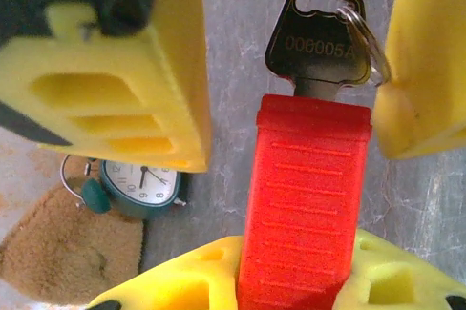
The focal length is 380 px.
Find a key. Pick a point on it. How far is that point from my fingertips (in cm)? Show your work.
Where the fingertips would meet: at (293, 254), depth ≈ 9.4 cm
Key: at (313, 51), depth ≈ 8.0 cm
Ahead = object depth - fingertip depth = 8.0 - 9.4 = -1.4 cm
Right of the fingertips ≈ 0.4 cm
Down from the fingertips ≈ -4.8 cm
Straight-line distance = √(ahead² + right² + down²) = √((-1.4)² + 0.4² + (-4.8)²) = 5.0 cm
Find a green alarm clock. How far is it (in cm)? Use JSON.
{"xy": [141, 191], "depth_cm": 36.5}
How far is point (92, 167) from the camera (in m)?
0.370
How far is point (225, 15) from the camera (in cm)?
40.3
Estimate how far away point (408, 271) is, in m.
0.070
